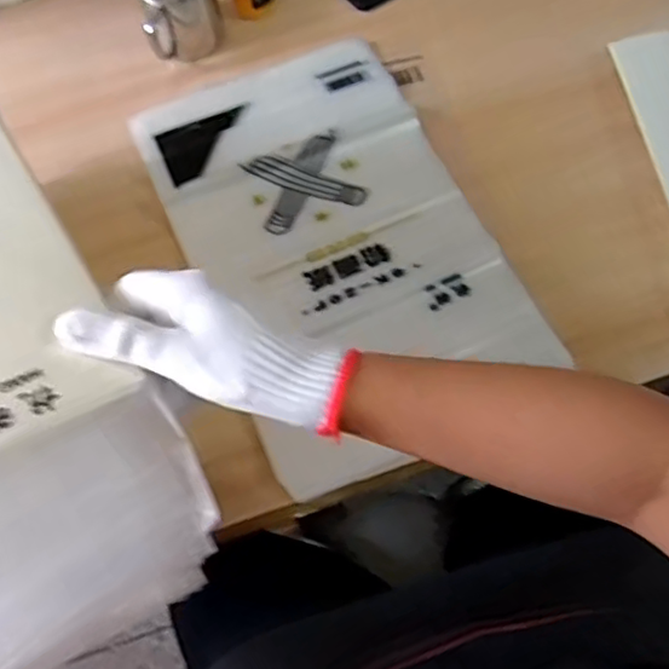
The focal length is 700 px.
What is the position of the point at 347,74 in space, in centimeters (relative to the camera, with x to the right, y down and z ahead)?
(1.5, -29.4, 77.5)

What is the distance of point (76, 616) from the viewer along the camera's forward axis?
309 millimetres

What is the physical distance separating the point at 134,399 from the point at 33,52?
0.639m

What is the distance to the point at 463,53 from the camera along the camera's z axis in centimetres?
78.4

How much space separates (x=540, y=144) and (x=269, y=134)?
29.1 centimetres

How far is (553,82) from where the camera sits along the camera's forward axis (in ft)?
2.436

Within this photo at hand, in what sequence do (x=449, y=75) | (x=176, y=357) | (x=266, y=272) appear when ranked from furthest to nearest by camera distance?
(x=449, y=75) > (x=266, y=272) > (x=176, y=357)

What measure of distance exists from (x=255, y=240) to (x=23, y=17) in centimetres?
44.6

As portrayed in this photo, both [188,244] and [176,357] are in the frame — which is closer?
[176,357]

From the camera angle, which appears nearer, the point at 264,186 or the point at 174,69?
the point at 264,186

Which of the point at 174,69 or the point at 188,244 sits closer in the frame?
the point at 188,244

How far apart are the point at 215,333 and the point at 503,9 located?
2.089ft

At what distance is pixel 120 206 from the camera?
2.309 ft

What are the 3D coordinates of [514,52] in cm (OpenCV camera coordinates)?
(20.3, -31.7, 76.8)

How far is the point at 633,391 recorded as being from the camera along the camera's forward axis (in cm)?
36.5

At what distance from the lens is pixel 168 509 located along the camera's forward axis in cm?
33.0

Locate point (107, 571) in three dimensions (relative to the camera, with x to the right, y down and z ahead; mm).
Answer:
(-100, 104, 316)

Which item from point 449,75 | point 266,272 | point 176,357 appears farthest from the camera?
point 449,75

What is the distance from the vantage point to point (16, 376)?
1.117 feet

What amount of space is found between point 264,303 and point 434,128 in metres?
0.299

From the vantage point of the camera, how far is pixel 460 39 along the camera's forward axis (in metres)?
0.796

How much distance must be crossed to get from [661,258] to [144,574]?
21.46 inches

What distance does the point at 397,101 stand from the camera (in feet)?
2.468
